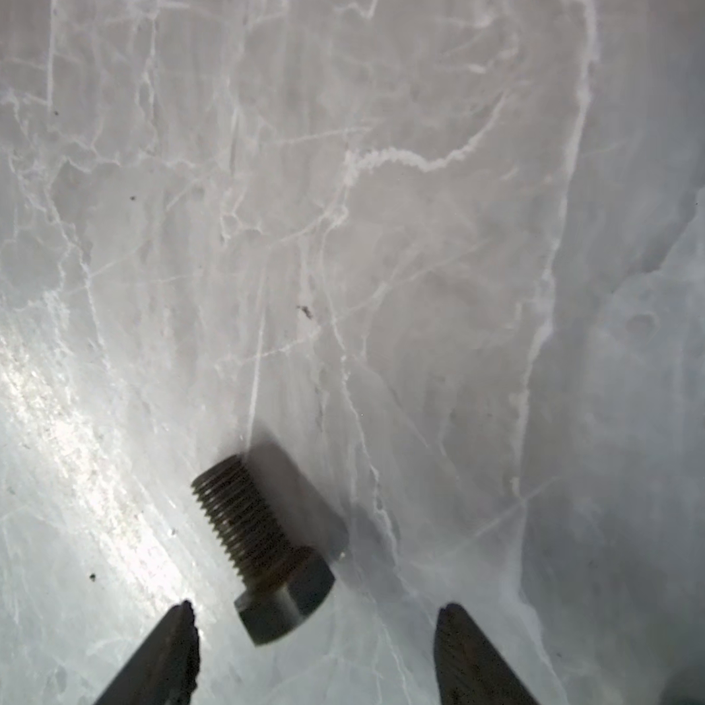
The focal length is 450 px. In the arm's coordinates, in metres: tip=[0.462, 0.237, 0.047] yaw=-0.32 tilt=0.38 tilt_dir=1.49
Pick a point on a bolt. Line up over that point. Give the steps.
Bolt: pixel (287, 577)
Spot straight below the gripper: (314, 601)
Offset right in the picture ≈ -0.006 m
Offset up in the picture ≈ 0.005 m
Picture right, in the arm's axes = (cos(yaw), sin(yaw)) = (cos(-0.32), sin(-0.32)) = (0.949, -0.315)
Picture up, in the arm's axes = (-sin(yaw), cos(yaw)) = (0.315, 0.949)
Move = offset right × picture right + offset up × picture up = -0.006 × (0.949, -0.315) + 0.005 × (0.315, 0.949) = (-0.004, 0.007) m
Goal = tip + move = (0.462, 0.237) + (-0.004, 0.007) = (0.458, 0.244) m
Distance to move = √((-0.004)² + 0.007²) = 0.008 m
Already lined up (within 0.02 m)? 0.008 < 0.02, so yes
